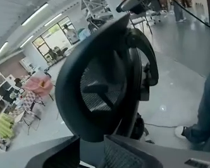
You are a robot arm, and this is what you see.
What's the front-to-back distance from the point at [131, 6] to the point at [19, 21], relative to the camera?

The point at [19, 21] sits deeper in the scene than the point at [131, 6], by 207 cm.

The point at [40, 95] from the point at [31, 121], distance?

The estimated distance from the point at [31, 121] to the point at [40, 95] is 80 cm.

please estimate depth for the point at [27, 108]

The z-distance from the camera to the point at [27, 108] is 180 cm.

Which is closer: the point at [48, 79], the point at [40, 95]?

Of the point at [40, 95] and the point at [48, 79], the one nearer the lens is the point at [40, 95].

